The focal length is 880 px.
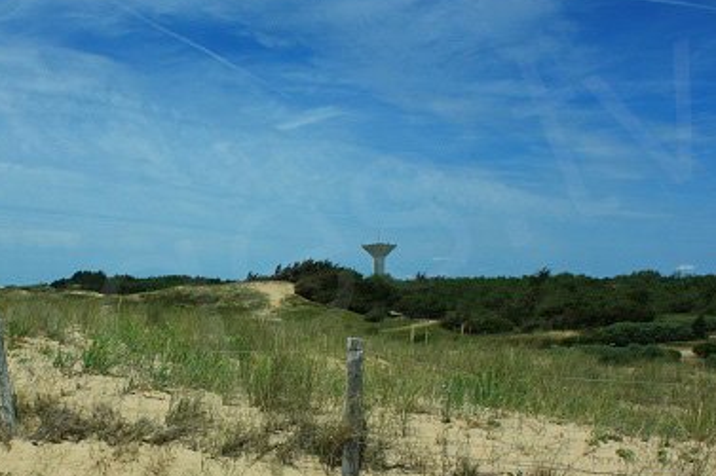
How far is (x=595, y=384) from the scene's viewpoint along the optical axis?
12.6 meters

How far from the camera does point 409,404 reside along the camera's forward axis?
10.2 m

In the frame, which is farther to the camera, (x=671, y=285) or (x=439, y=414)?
(x=671, y=285)

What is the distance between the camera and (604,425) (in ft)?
34.6

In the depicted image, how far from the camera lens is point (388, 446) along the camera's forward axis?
9045mm

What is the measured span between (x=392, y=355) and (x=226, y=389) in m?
4.16

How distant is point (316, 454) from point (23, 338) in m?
6.84

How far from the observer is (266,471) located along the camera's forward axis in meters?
8.45

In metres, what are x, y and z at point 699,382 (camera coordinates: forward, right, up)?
(14.10, 5.28, -2.26)

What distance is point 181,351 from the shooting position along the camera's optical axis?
12.1 m

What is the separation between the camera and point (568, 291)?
3732 cm

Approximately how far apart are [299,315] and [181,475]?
57.6ft

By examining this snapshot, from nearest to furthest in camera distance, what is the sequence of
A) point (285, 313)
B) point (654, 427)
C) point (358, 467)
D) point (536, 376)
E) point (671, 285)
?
1. point (358, 467)
2. point (654, 427)
3. point (536, 376)
4. point (285, 313)
5. point (671, 285)

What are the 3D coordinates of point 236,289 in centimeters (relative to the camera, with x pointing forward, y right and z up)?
(3173, -443, -187)

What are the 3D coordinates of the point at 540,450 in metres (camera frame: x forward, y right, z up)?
(9.33, 1.91, -2.24)

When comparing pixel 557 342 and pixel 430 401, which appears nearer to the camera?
pixel 430 401

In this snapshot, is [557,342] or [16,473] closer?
[16,473]

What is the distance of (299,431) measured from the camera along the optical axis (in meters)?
8.88

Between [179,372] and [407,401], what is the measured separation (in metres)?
3.04

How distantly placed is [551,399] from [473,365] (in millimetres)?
2985

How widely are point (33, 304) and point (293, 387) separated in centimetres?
868

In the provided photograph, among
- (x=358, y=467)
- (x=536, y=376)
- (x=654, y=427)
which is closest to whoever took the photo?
(x=358, y=467)

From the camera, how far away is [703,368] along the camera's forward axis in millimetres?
20448
